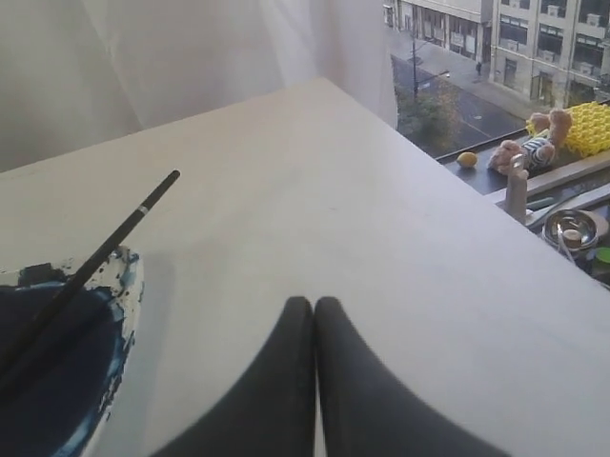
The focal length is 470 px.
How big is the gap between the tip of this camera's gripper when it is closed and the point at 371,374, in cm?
4.1

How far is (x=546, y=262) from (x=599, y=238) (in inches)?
42.99

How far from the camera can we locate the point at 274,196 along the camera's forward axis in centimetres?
48.2

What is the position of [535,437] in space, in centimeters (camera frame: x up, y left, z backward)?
(-11.9, -12.0, -24.5)

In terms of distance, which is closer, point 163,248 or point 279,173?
point 163,248

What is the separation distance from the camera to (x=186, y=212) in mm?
487

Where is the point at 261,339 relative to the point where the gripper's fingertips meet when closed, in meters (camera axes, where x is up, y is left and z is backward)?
(-0.058, 0.031, -0.210)

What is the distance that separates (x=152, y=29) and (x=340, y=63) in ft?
0.991

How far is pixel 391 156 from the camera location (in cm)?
50.5

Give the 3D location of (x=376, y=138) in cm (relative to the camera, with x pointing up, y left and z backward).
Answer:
(8.1, -8.4, -54.3)

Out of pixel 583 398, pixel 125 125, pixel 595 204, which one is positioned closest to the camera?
pixel 583 398

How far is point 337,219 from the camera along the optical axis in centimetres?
42.9

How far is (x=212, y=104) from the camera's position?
77.8 cm

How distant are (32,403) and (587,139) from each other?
1.728m

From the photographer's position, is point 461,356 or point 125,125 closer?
point 461,356

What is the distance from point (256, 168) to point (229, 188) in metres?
0.044

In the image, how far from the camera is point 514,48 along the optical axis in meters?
2.408

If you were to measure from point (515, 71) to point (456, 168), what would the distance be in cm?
98.1

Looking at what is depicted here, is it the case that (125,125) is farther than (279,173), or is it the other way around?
(125,125)

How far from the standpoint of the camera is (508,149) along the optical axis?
1.642 meters

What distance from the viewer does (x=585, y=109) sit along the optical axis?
1.718 metres

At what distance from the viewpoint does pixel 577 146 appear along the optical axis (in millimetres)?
1611

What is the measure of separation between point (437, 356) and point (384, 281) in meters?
0.075

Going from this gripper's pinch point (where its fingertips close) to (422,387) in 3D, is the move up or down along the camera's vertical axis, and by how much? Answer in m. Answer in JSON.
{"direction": "down", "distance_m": 0.072}

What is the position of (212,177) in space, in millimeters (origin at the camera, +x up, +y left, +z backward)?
(35, 105, -538)

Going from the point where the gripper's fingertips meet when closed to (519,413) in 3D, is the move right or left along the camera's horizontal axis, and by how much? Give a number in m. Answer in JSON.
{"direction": "right", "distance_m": 0.115}

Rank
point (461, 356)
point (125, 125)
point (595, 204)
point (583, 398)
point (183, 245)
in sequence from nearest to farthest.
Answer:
point (583, 398), point (461, 356), point (183, 245), point (125, 125), point (595, 204)
